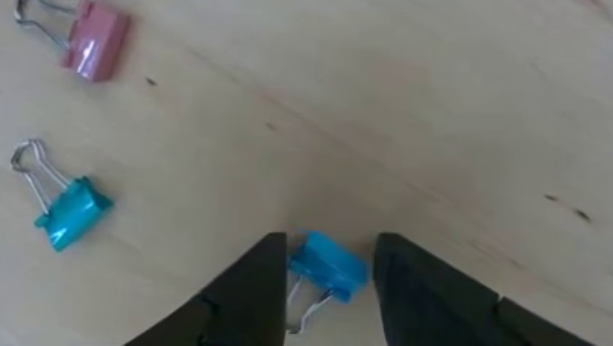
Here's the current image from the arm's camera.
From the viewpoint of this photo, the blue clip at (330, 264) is 0.095 m away.
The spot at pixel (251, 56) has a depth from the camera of 0.089 m.
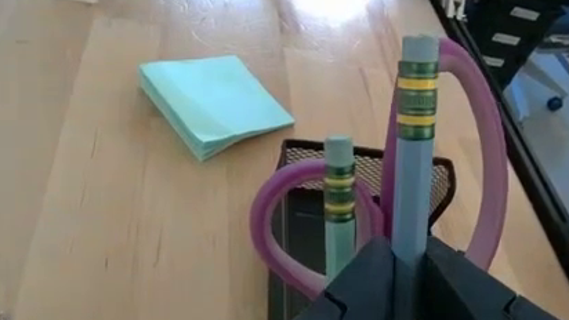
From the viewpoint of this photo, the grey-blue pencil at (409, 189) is 0.088 m away.
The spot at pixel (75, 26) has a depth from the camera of 0.344 m.
